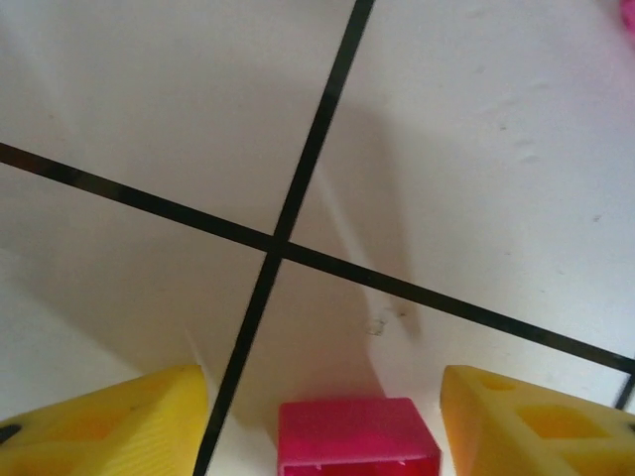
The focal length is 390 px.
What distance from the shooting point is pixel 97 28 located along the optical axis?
7.9 centimetres

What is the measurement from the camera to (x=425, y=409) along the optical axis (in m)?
0.10

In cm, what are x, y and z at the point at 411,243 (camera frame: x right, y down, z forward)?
(2.2, 0.1, 9.1)

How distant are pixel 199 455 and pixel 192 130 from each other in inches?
3.08

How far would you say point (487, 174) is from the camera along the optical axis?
9.0cm

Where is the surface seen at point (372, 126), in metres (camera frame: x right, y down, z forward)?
(0.013, -0.025, 0.086)

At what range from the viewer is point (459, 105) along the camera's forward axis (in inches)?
3.42

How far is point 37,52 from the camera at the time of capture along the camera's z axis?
0.259ft

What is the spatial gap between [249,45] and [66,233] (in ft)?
0.19

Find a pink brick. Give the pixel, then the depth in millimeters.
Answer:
(357, 438), 80 millimeters

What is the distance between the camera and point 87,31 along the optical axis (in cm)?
7.9

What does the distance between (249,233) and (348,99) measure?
0.04 metres

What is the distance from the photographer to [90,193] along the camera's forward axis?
8.4 centimetres

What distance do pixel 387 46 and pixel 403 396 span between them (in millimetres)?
82

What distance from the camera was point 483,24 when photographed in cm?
8.4
